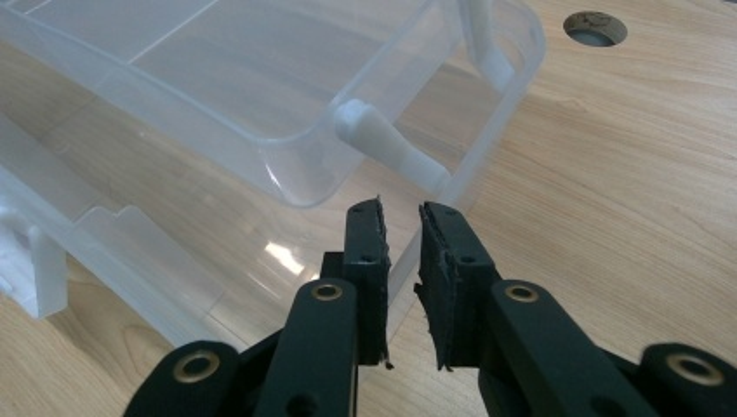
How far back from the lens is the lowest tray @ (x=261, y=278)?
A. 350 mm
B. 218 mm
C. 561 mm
B. 218 mm
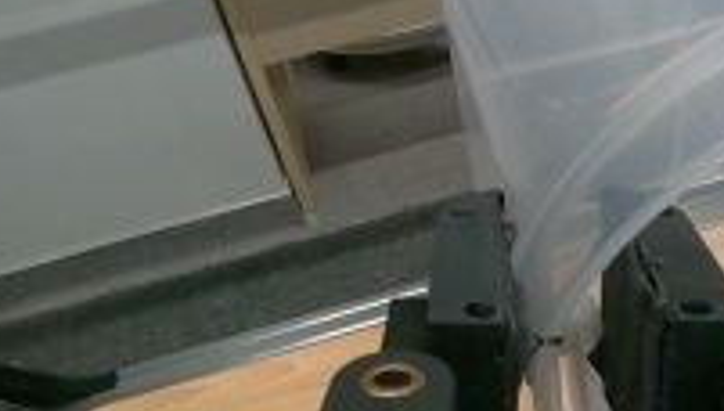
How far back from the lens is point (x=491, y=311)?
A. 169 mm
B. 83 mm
B. 83 mm
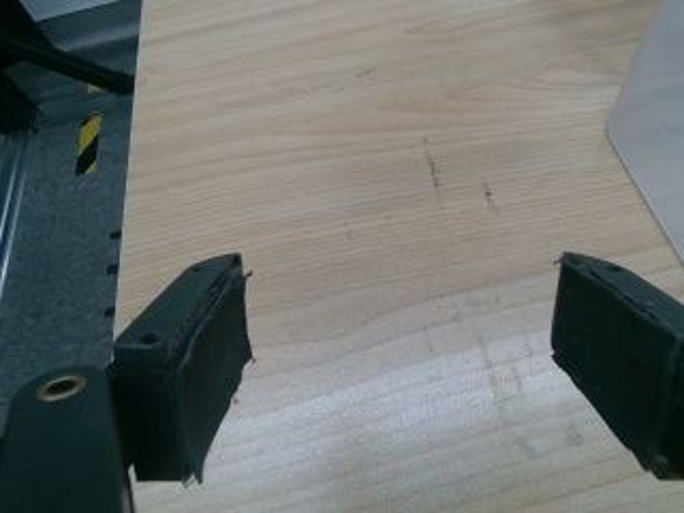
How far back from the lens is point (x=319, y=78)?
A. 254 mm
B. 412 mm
A. 254 mm
